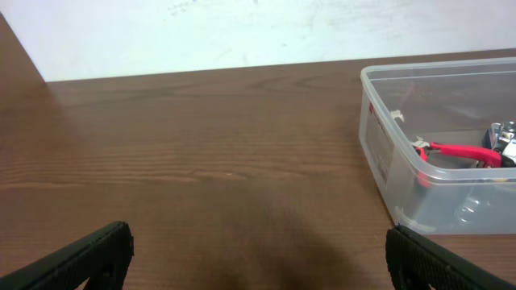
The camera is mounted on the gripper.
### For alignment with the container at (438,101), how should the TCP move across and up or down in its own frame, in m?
Go 0.232 metres to the right and 0.025 metres down.

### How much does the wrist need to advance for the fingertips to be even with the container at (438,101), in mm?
Estimated 258 millimetres.

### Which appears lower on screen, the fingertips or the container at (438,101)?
In the picture, the fingertips appear lower than the container at (438,101).

